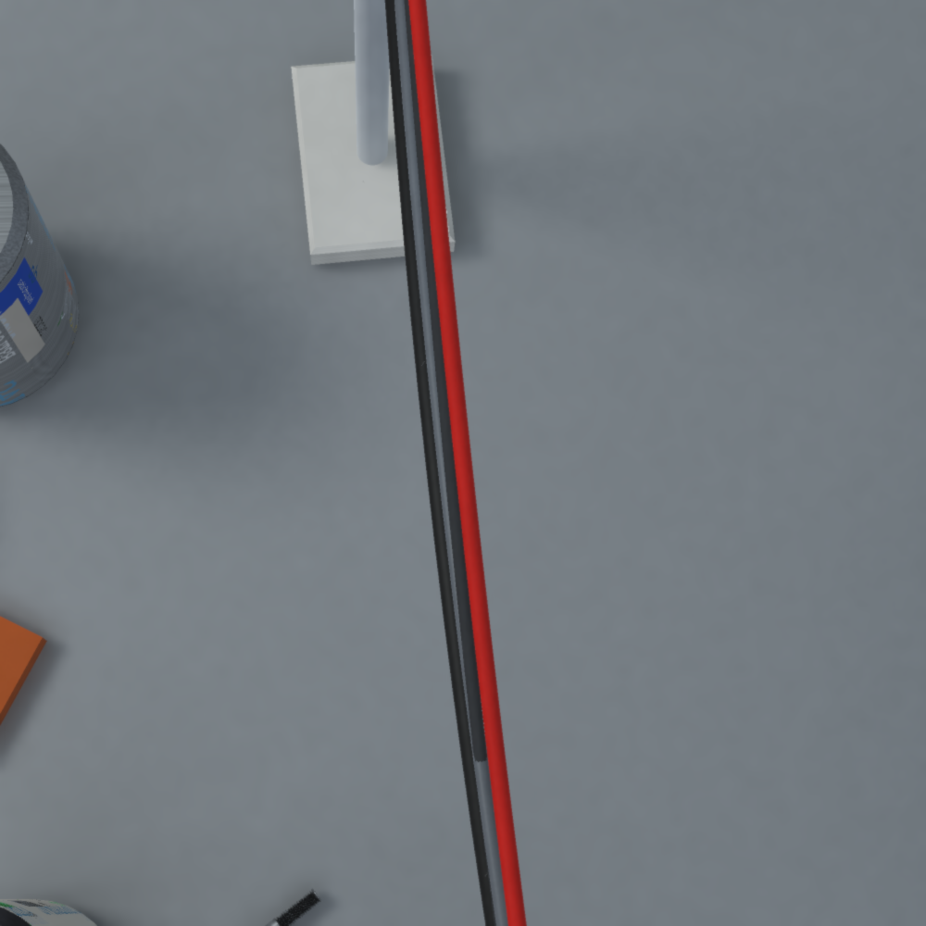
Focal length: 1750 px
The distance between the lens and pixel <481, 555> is thirty-eight centimetres.
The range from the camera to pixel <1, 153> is fifty-seven centimetres.
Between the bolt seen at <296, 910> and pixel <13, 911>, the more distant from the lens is the bolt seen at <296, 910>.
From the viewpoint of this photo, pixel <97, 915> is sixty-two centimetres away.
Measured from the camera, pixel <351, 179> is sixty-eight centimetres away.
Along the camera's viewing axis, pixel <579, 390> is sixty-eight centimetres out.
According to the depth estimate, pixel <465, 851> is sixty-three centimetres from the camera.
